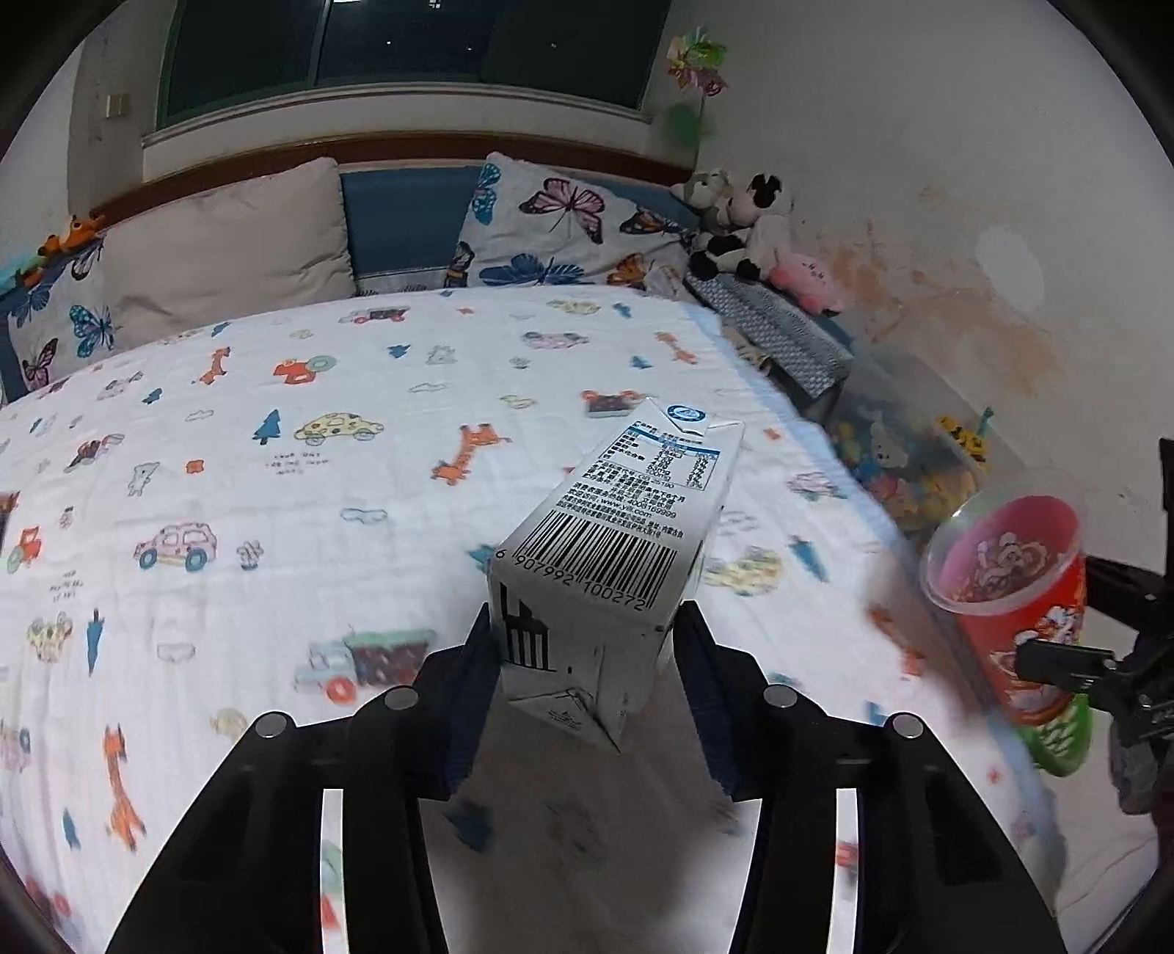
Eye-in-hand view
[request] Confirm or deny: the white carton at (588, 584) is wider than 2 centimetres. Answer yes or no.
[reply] Yes.
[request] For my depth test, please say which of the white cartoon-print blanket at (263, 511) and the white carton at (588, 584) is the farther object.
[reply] That's the white cartoon-print blanket.
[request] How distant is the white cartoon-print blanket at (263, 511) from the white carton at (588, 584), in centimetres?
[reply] Straight line: 17.0 centimetres.
